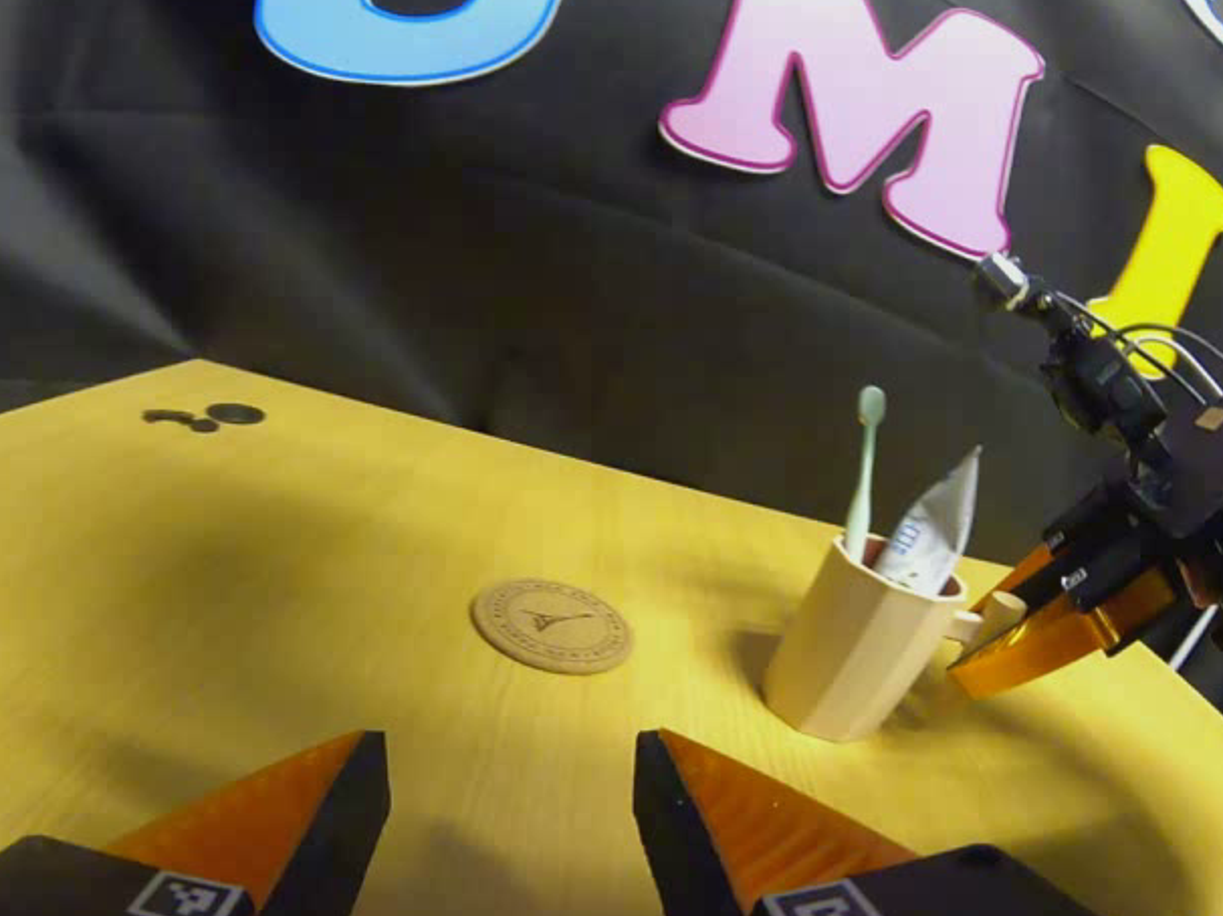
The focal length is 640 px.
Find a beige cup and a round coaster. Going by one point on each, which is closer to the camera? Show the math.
Beige cup: pixel (872, 626), depth ≈ 27.0 cm
Round coaster: pixel (549, 626), depth ≈ 33.7 cm
Comparison: 27.0 < 33.7
Closer to the camera: beige cup
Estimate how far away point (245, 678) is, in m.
0.236
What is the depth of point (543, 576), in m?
0.401
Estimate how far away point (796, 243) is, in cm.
50.8
